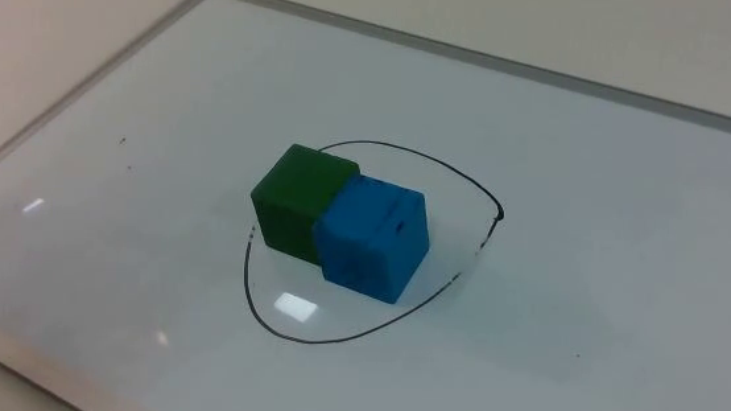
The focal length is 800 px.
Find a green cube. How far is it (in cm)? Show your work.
Location: (293, 194)
Edge pixels: (275, 249), (318, 151)
Size in pixels = √((318 − 275)² + (249 − 151)²) = 107 px
Actual size ≈ 6.8 cm
Depth = focal length × actual size / size in pixels = 800 × 6.8 / 107 = 50.8 cm
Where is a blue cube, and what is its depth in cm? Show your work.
Location: (372, 239)
Edge pixels: (352, 288), (390, 184)
Size in pixels = √((390 − 352)² + (288 − 184)²) = 111 px
Actual size ≈ 6.7 cm
Depth = focal length × actual size / size in pixels = 800 × 6.7 / 111 = 48.3 cm
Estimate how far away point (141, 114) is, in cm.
63.1
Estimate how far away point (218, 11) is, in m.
0.720
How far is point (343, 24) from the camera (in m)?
0.687
